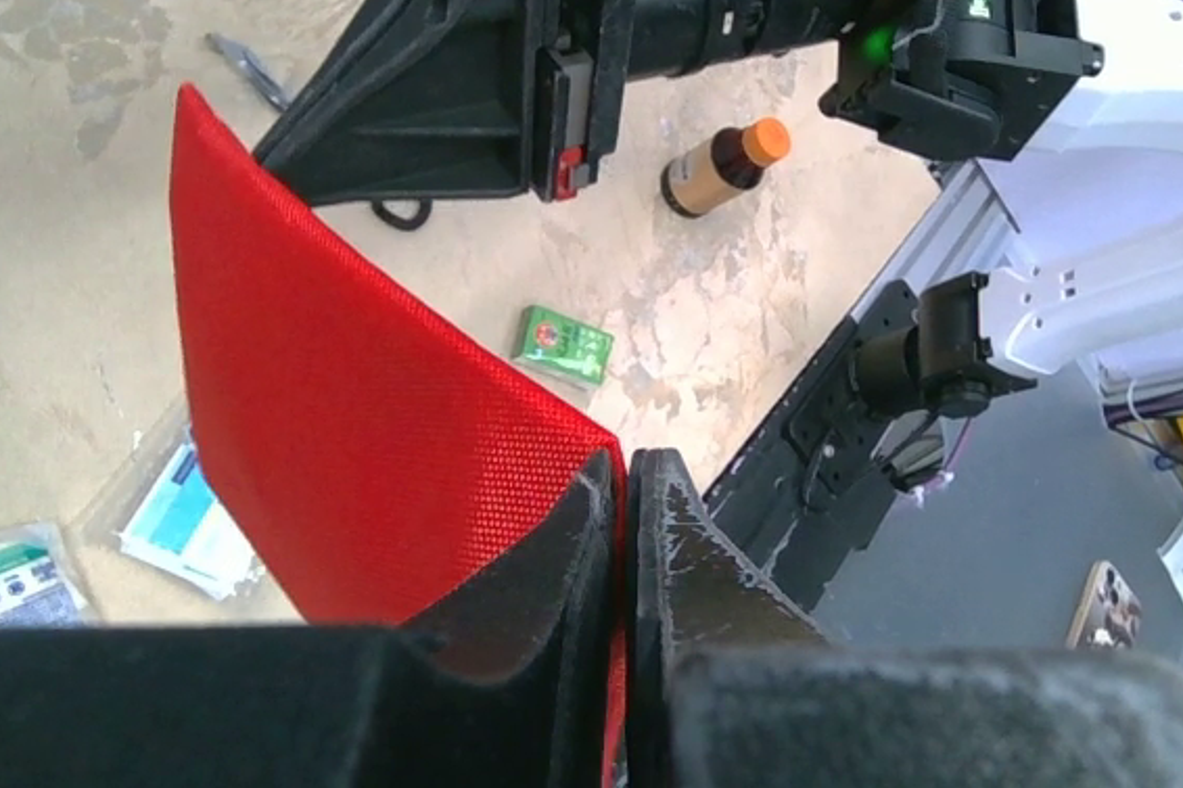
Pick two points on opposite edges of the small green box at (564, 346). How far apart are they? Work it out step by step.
Real size: about 5.5 cm
Edges: (522, 333), (607, 361)
Size in the image = sqrt((607 - 522)^2 + (361 - 333)^2) = 89 px
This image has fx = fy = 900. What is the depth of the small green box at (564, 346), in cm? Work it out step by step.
Depth = focal length * real size / size in the image = 900 * 5.5 / 89 = 55.6 cm
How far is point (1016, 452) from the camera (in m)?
0.803
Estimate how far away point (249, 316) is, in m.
0.202
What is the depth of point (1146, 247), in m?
0.497
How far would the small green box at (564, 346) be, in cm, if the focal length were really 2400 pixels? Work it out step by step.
Depth = focal length * real size / size in the image = 2400 * 5.5 / 89 = 148.3 cm
